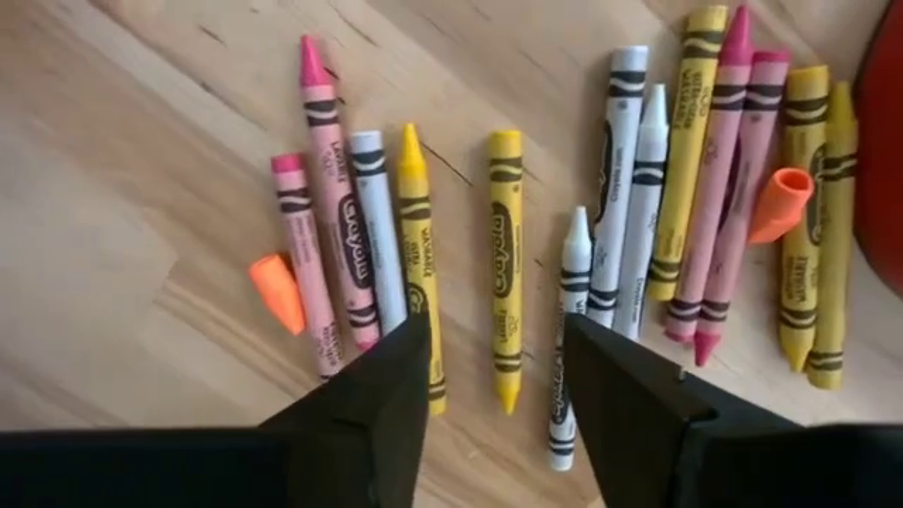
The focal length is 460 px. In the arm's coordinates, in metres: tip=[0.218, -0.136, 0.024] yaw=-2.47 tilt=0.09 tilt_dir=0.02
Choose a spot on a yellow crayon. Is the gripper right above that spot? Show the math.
Yellow crayon: pixel (703, 35)
Going straight down, the gripper lands at: (502, 286)
Offset right in the picture ≈ 0.048 m
Offset up in the picture ≈ 0.069 m
Picture right, in the arm's axes = (cos(yaw), sin(yaw)) = (cos(-2.47), sin(-2.47)) = (-0.783, -0.622)
Picture up, in the arm's axes = (-sin(yaw), cos(yaw)) = (0.622, -0.783)
Move = offset right × picture right + offset up × picture up = 0.048 × (-0.783, -0.622) + 0.069 × (0.622, -0.783) = (0.005, -0.084) m
New position = tip + move = (0.218, -0.136) + (0.005, -0.084) = (0.223, -0.220) m
Length of the move = √(0.005² + (-0.084)²) = 0.084 m
Lined up (within 0.02 m)? 0.084 ≥ 0.02, so no
